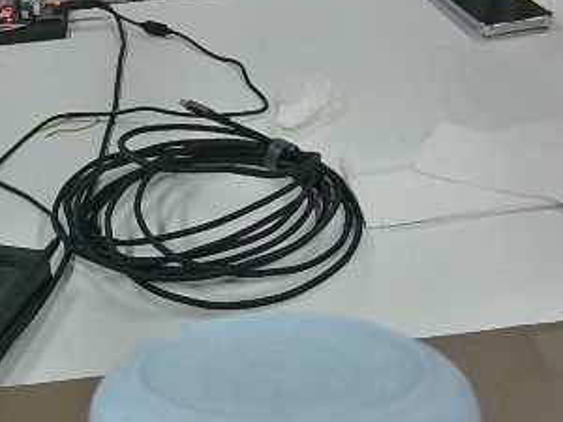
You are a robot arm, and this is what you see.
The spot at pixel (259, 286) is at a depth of 23.5in.
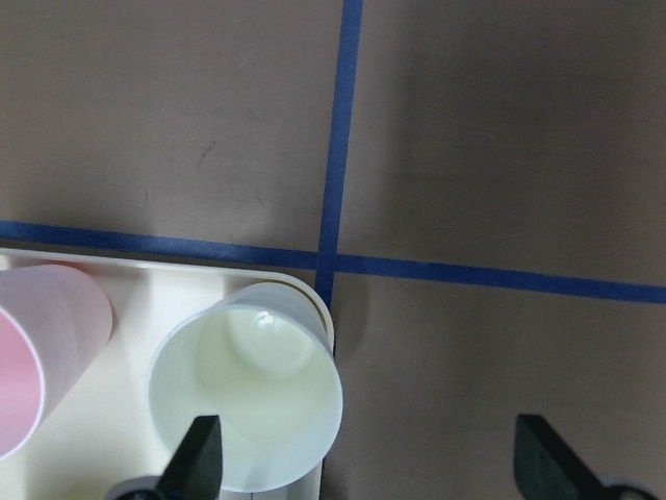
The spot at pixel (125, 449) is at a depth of 11.1in.
